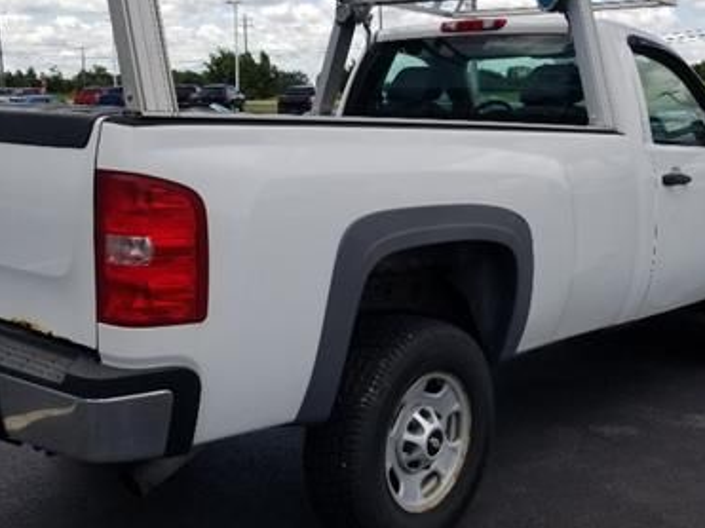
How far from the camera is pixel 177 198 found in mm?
2375

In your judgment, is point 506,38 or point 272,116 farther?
point 506,38

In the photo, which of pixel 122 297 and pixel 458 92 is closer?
pixel 122 297

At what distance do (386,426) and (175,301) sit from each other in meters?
0.94

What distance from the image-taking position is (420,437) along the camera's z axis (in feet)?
10.7

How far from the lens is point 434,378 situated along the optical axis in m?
3.29

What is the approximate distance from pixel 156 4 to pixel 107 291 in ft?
2.63

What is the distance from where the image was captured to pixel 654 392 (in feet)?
16.9

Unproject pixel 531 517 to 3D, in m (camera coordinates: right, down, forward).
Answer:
(0.67, 0.95, 3.64)

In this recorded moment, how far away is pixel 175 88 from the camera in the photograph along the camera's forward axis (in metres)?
2.64

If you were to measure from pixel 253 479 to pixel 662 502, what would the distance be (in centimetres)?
163

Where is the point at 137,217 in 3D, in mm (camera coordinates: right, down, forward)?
(-538, -117, 2364)

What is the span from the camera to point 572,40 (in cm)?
422

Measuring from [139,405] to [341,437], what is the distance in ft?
2.51

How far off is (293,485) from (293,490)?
2.4 inches

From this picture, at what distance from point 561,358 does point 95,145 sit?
4.02 metres

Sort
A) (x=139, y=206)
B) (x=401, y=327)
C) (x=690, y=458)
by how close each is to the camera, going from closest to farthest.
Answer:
(x=139, y=206)
(x=401, y=327)
(x=690, y=458)

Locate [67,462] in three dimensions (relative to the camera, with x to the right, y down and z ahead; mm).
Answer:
(-1245, 864, 4174)

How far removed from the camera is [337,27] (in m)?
5.46

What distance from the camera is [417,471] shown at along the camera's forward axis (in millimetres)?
3291

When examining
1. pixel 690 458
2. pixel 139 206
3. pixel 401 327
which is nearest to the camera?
pixel 139 206

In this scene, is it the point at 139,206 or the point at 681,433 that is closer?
the point at 139,206

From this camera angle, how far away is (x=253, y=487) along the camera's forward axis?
12.9ft
